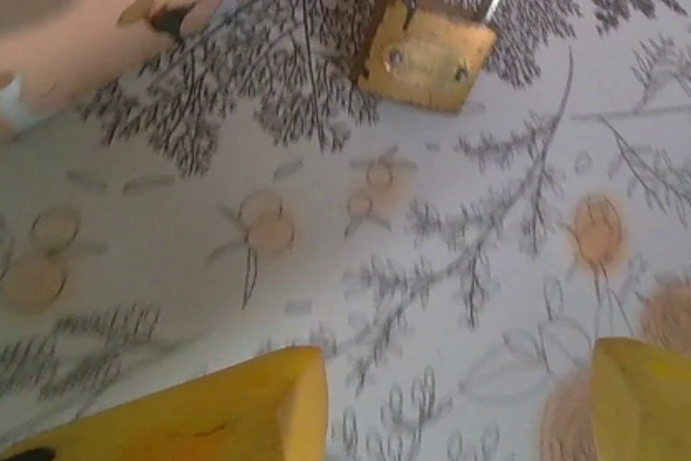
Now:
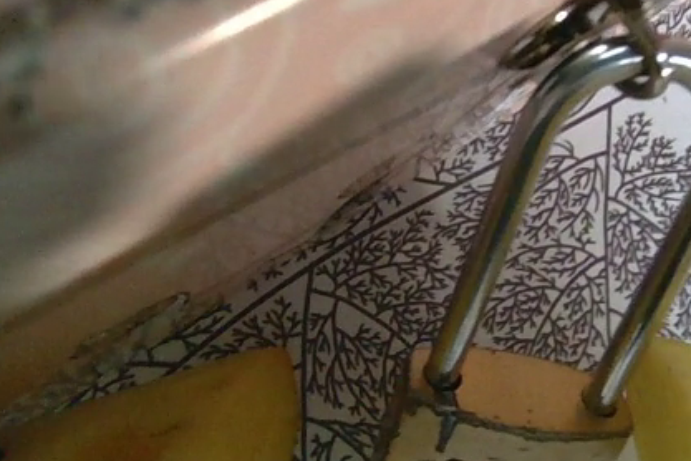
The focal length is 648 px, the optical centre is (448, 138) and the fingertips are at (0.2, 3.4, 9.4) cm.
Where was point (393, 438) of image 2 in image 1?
[379, 24]
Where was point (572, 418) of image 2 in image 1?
[470, 19]
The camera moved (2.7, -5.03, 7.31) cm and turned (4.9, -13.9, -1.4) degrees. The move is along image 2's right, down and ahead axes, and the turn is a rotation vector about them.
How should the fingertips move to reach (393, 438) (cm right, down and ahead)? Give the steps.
In image 1: (379, 24)
Lens distortion: small
With the camera's turn undone = (379, 24) rotated by (-4.9, 13.9, 1.4) degrees = (539, 81)
Disparity in y = 81 - 438 = -357 px
Pixels from centre = 81 - 138 = -57 px
Depth = (focal length × move down - pixels from centre × move ahead) / disparity = (648 × (-5.03) - (-57) × 7.31) / (-357) = (-3259.44 - (-416.67)) / (-357) = -2842.77 / (-357) = 8.0 cm
Right of the camera = (x - centre x) × depth / focal length = (393 - 448) × 8.0 / 648 = -0.7 cm
Down from the camera = (y - centre y) × depth / focal length = (438 - 138) × 8.0 / 648 = 3.7 cm
From the fingertips = (right, down, depth) - fingertips = (-0.7, 3.7, 8.0) - (0.2, 3.4, 9.4) = (-0.9, 0.3, -1.4) cm
Between the fingers? yes
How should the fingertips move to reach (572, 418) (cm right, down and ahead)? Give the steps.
In image 1: (470, 19)
Lens distortion: small
With the camera's turn undone = (470, 19) rotated by (-4.9, 13.9, 1.4) degrees = (633, 75)
Disparity in y = 75 - 418 = -343 px
Pixels from centre = 75 - 138 = -63 px
Depth = (focal length × move down - pixels from centre × move ahead) / disparity = (648 × (-5.03) - (-63) × 7.31) / (-343) = (-3259.44 - (-460.53)) / (-343) = -2798.91 / (-343) = 8.2 cm
Right of the camera = (x - centre x) × depth / focal length = (572 - 448) × 8.2 / 648 = 1.6 cm
Down from the camera = (y - centre y) × depth / focal length = (418 - 138) × 8.2 / 648 = 3.5 cm
From the fingertips = (right, down, depth) - fingertips = (1.6, 3.5, 8.2) - (0.2, 3.4, 9.4) = (1.4, 0.1, -1.2) cm
Between the fingers? yes
